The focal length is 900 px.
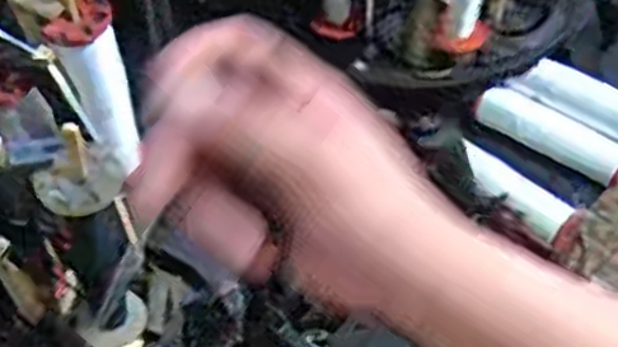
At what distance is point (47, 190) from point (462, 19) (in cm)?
36.0

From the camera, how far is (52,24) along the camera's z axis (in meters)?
0.486

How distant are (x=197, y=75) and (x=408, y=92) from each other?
0.417 meters

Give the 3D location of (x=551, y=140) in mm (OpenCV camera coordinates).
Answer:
(226, -31, 843)

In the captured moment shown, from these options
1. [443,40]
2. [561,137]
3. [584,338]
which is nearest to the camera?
[584,338]

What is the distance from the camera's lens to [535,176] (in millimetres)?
840

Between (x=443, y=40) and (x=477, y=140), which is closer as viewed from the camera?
(x=443, y=40)

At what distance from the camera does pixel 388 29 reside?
0.689m

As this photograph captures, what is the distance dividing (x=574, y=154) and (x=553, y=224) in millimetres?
75

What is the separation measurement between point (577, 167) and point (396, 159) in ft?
1.756

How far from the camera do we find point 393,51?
0.699 m

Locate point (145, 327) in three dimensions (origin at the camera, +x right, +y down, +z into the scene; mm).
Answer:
(-103, 97, 565)

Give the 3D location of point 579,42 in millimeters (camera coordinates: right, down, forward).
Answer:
(275, -134, 921)

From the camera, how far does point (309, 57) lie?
0.346m

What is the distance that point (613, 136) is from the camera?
82.5 cm

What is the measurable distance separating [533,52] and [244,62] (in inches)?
17.86

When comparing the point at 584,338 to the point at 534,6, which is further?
the point at 534,6

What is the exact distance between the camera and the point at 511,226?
2.670 feet

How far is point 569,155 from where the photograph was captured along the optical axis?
2.756 ft

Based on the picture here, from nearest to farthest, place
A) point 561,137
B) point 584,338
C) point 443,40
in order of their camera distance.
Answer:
point 584,338 → point 443,40 → point 561,137

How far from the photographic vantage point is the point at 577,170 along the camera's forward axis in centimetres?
84.0

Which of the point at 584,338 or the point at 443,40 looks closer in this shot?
the point at 584,338

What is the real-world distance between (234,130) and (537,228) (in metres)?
0.546
